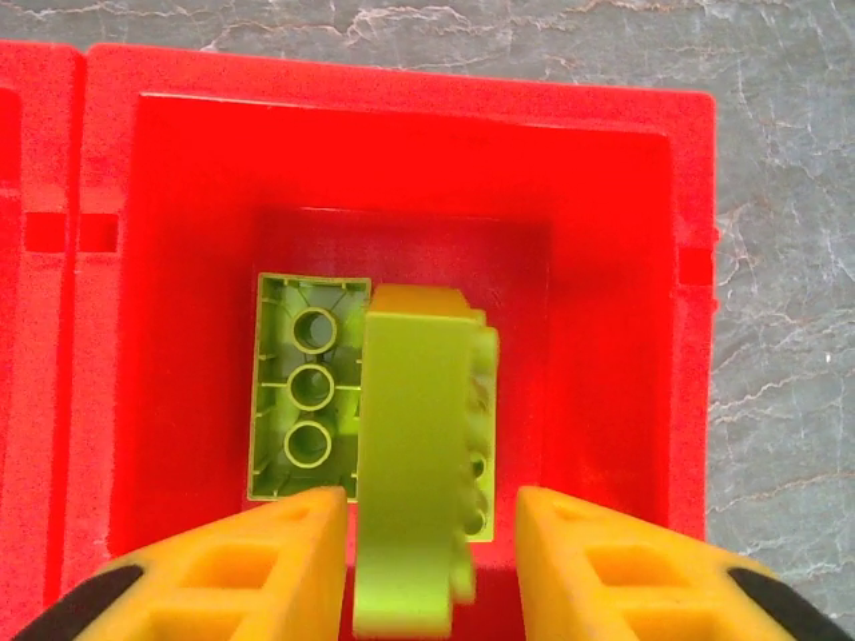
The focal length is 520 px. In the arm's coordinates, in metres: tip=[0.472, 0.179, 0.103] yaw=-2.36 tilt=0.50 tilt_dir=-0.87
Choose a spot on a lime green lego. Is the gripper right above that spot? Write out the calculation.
Lime green lego: pixel (414, 454)
Spot straight below the gripper: (435, 512)
Error right in the image ≈ -0.004 m
Error up in the image ≈ 0.011 m
Image right, in the arm's axes = (cos(yaw), sin(yaw)) = (cos(-2.36), sin(-2.36)) = (-0.710, -0.704)
Image up, in the arm's axes = (-sin(yaw), cos(yaw)) = (0.704, -0.710)
Move = error right × image right + error up × image up = -0.004 × (-0.710, -0.704) + 0.011 × (0.704, -0.710) = (0.011, -0.005) m
Goal = tip + move = (0.472, 0.179) + (0.011, -0.005) = (0.483, 0.174) m
Length of the move = √(0.011² + (-0.005)²) = 0.012 m
Lined up (within 0.02 m)? 0.012 < 0.02, so yes
